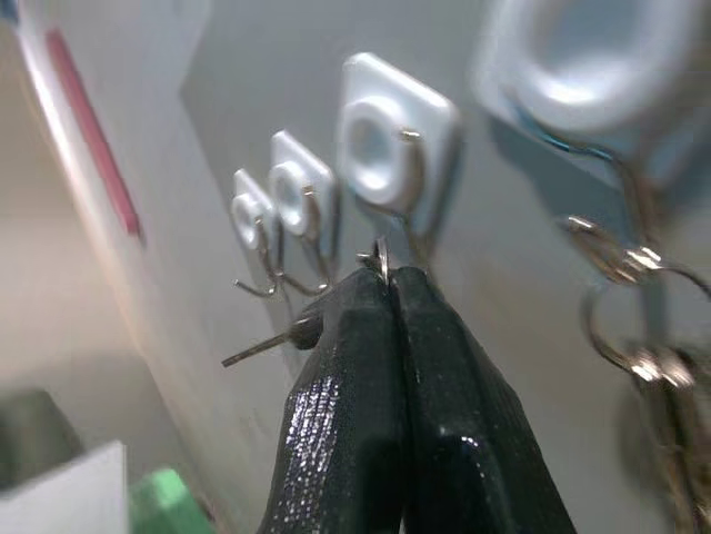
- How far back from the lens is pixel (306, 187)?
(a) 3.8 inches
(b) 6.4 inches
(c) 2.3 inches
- (b) 6.4 inches
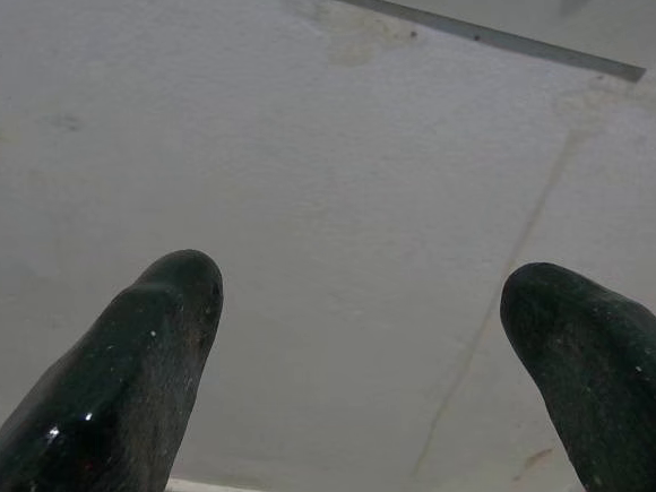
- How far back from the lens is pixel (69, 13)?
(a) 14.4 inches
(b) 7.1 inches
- (a) 14.4 inches
